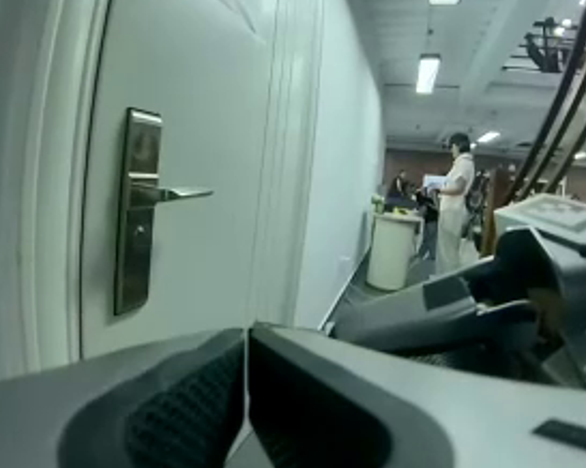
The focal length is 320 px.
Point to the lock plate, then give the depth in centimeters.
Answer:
(138,213), 46.9 centimeters

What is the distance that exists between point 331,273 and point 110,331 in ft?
5.977

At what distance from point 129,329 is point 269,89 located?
703 mm

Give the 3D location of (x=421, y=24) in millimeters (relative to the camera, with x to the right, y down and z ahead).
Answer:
(1200, -1785, 2439)

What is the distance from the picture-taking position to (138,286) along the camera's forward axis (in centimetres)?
50.4

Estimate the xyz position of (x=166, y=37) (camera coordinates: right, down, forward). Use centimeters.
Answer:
(-20.6, -32.5, 44.7)

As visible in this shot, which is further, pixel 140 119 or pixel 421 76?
pixel 421 76

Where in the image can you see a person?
(456, 192)

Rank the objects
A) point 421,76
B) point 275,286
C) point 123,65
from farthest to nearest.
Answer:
1. point 421,76
2. point 275,286
3. point 123,65

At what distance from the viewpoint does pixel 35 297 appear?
32.0cm

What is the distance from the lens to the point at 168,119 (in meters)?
0.502

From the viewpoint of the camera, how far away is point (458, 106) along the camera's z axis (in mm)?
3540

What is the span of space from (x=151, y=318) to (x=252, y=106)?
0.554m

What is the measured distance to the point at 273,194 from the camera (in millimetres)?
1006

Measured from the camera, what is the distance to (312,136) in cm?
121.5

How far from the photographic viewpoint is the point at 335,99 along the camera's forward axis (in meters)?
1.616

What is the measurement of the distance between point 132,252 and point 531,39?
5.357 metres

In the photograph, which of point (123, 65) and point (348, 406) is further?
point (123, 65)

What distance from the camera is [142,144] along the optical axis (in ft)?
1.464
